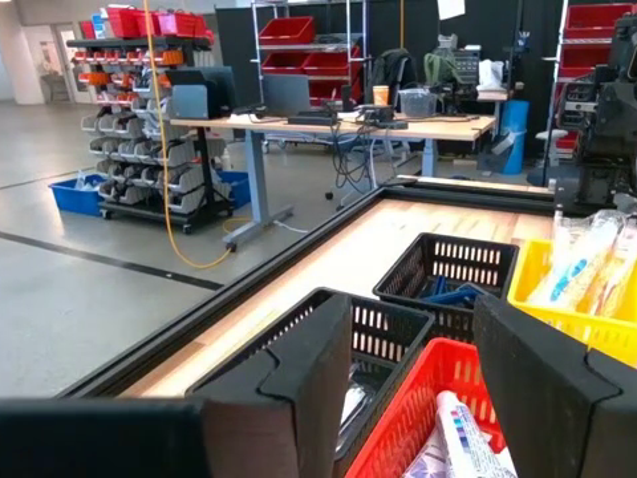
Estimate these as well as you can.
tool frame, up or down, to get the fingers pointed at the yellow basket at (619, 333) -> Down
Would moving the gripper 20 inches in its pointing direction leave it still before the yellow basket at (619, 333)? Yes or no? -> No
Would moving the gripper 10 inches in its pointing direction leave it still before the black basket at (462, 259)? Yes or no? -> Yes
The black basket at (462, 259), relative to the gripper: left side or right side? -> right
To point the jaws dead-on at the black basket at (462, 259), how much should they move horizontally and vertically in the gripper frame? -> 3.4 inches to the right and 5.1 inches down
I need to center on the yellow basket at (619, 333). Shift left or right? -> right
